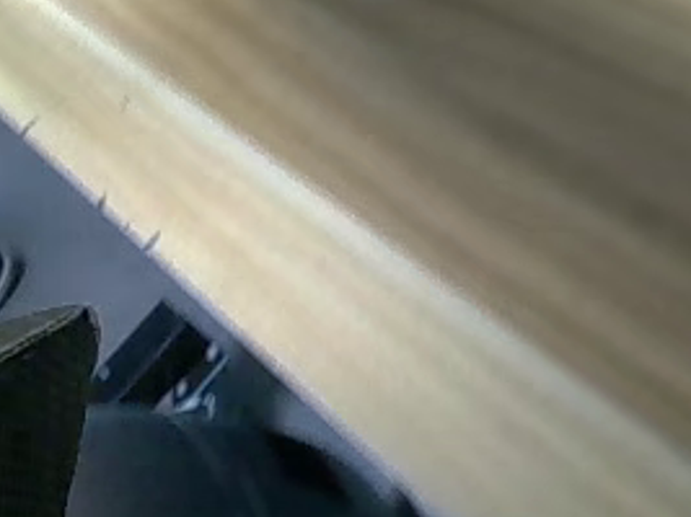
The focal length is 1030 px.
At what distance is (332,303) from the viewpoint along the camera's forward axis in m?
0.34

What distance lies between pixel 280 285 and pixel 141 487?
98mm

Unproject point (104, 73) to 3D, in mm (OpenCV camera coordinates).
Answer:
(-102, -79, 430)

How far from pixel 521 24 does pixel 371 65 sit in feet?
0.19

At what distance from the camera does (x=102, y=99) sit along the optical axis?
0.42 meters

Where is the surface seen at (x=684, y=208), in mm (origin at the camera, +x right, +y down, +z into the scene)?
(100, -15, 299)

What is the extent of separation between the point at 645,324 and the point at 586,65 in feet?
0.31

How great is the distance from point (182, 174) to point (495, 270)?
135mm

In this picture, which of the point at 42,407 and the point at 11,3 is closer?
the point at 42,407

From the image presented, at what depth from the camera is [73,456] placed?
98 mm

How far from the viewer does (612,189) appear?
0.31 meters

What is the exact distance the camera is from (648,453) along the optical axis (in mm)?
274

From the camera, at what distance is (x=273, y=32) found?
1.315 ft

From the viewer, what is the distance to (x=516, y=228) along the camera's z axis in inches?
12.59

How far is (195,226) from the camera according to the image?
375 mm

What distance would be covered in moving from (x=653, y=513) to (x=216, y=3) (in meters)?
0.27

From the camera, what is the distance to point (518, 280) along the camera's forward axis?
0.31 metres

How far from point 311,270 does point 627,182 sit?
10.7cm

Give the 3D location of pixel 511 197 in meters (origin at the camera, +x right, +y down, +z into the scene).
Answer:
(0.053, -0.020, 0.325)
